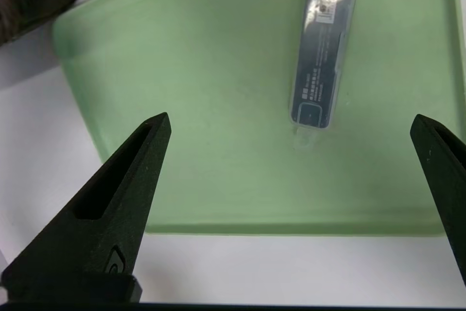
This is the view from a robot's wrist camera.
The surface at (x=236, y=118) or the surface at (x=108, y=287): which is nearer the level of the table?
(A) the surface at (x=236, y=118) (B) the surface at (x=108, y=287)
A
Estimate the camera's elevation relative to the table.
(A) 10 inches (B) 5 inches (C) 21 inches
A
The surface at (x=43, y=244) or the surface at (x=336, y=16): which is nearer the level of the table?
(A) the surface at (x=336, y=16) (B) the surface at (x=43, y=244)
A
